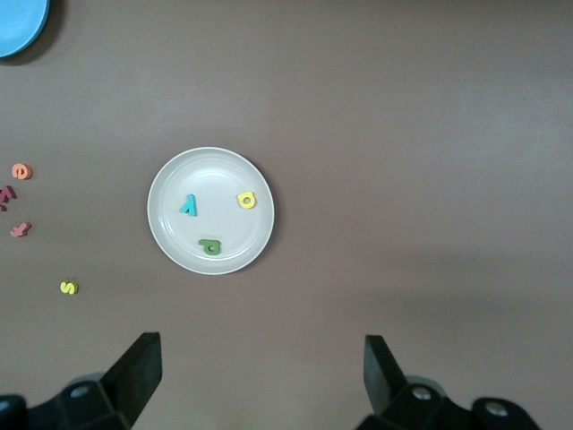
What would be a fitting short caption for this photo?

Colorful letters on and around a plate

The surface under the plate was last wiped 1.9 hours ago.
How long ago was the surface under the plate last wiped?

1.9 hours ago

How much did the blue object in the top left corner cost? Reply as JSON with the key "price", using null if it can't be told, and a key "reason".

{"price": null, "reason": "The photo doesn't show what it cost."}

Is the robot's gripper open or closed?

The gripper is open, with its two fingers wide apart.

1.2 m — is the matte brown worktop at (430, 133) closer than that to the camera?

Yep.

